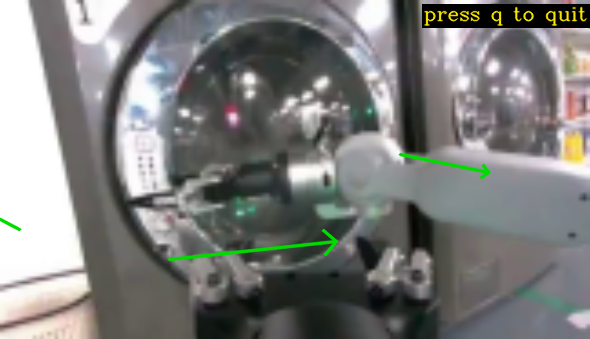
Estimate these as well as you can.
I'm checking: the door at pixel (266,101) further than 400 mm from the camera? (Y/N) Y
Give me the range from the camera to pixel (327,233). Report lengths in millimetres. about 617 mm
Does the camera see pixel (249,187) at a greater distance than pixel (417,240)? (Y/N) N
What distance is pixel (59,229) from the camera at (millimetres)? about 1122 mm
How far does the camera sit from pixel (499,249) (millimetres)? about 932 mm
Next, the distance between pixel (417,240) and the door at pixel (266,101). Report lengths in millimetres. about 560 mm
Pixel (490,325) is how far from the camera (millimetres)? about 858 mm
